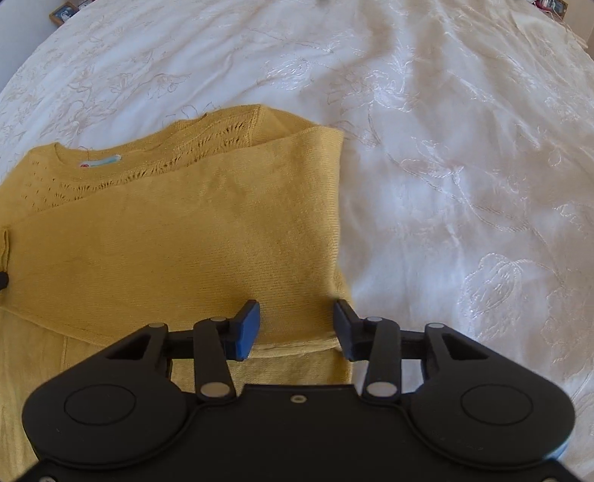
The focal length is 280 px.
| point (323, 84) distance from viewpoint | 210 millimeters |
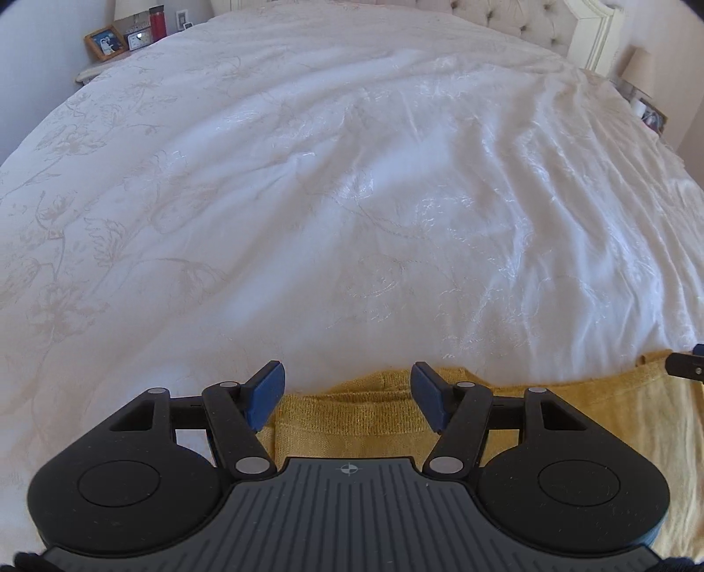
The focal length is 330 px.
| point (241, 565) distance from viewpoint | 34 millimeters |
